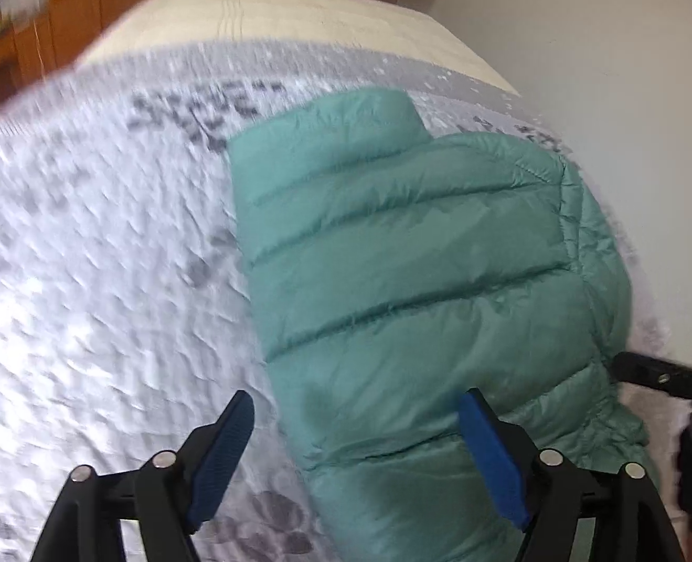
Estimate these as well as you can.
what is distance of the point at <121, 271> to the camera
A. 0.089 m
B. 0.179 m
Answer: B
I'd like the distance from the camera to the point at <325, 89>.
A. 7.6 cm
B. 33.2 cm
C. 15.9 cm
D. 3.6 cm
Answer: B
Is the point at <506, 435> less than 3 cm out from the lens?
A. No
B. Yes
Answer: A
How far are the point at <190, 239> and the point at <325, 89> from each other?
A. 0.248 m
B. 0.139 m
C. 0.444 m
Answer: A
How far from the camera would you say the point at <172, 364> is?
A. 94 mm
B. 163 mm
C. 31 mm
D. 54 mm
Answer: B
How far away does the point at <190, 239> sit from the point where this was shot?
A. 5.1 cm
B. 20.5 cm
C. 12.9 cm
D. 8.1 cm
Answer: B
